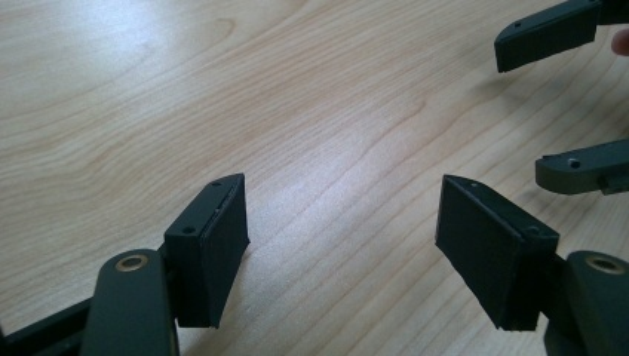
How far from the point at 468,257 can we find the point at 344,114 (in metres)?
0.085

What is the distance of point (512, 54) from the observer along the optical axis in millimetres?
154

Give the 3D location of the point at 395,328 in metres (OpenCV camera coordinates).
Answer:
(0.026, 0.049, 0.103)

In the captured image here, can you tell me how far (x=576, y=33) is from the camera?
14.2 centimetres

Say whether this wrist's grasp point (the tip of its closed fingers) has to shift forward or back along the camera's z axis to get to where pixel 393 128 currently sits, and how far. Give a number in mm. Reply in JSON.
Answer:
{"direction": "forward", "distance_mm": 31}

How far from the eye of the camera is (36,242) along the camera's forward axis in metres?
0.099

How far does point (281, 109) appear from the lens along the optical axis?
14.0cm

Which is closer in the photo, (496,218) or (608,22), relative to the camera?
(496,218)

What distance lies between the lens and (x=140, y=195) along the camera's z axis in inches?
4.39

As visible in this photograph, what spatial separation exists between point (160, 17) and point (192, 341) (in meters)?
0.147

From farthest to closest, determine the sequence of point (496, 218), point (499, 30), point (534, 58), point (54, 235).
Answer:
point (499, 30)
point (534, 58)
point (54, 235)
point (496, 218)

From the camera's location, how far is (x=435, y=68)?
0.557ft

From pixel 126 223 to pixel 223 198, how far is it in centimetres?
4.7

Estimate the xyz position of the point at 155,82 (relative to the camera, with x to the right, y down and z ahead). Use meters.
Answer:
(-0.068, -0.041, 0.136)

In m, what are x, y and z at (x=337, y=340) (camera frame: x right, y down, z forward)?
(0.007, 0.050, 0.099)

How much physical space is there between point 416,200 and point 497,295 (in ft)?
0.208

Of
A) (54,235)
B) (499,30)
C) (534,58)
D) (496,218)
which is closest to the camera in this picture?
(496,218)

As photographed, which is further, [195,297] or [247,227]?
[247,227]

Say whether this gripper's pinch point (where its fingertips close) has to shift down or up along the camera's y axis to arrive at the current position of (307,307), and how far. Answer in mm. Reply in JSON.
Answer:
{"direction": "down", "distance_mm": 34}

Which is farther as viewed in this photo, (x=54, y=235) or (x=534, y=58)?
(x=534, y=58)

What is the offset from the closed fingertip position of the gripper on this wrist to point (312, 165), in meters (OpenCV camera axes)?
(-0.010, -0.013, 0.015)

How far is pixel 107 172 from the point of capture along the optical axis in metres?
0.113

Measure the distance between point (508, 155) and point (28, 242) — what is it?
0.187m

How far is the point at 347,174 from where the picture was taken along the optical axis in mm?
129

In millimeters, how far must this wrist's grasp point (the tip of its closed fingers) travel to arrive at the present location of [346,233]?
13

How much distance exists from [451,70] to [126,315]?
0.178 metres

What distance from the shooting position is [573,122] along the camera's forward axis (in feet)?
0.547
